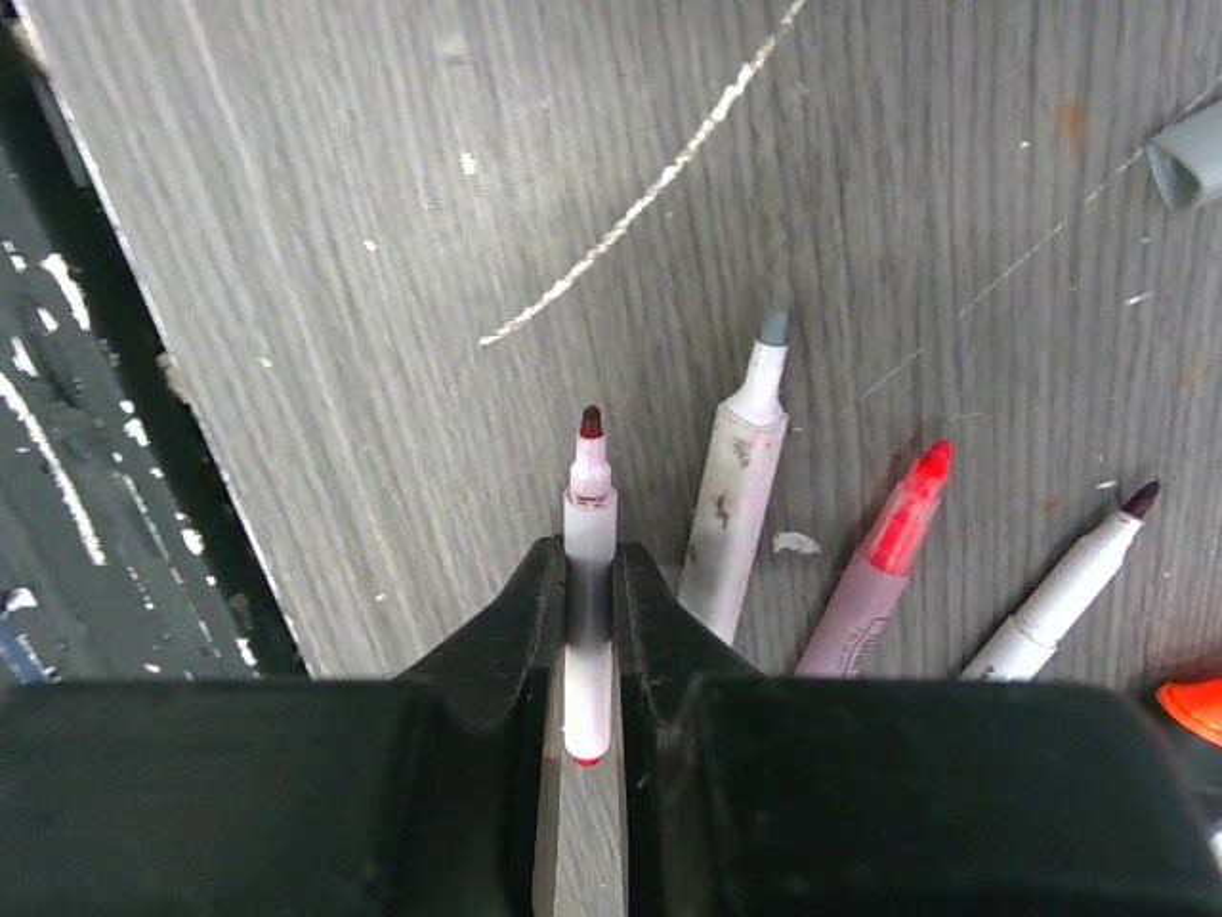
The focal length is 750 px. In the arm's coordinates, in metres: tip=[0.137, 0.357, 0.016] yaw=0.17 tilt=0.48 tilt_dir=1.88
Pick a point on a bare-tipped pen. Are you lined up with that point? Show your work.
Bare-tipped pen: pixel (589, 484)
Spot straight below the gripper: (592, 544)
Gap right in the picture ≈ 0.002 m
Gap up in the picture ≈ 0.023 m
Picture right, in the arm's axes = (cos(yaw), sin(yaw)) = (cos(0.17), sin(0.17)) = (0.986, 0.169)
Picture up, in the arm's axes = (-sin(yaw), cos(yaw)) = (-0.169, 0.986)
Move = gap right · picture right + gap up · picture up = 0.002 · (0.986, 0.169) + 0.023 · (-0.169, 0.986) = (-0.002, 0.023) m
Target = tip + move = (0.137, 0.357) + (-0.002, 0.023) = (0.135, 0.380) m
Length of the move = √((-0.002)² + 0.023²) = 0.023 m
Lined up (within 0.02 m)? 0.023 ≥ 0.02, so no
